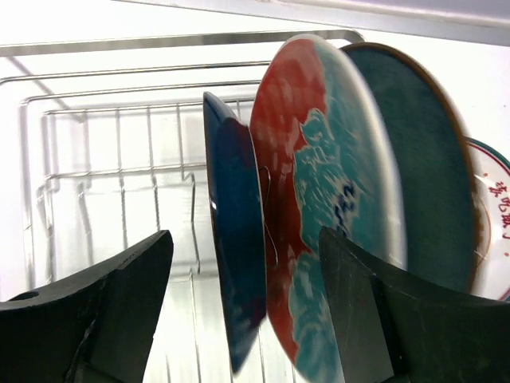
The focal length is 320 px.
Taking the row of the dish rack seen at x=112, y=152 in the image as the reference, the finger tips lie below it.
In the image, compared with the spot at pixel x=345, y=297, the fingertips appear higher.
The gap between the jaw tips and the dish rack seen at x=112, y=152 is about 9.3 inches.
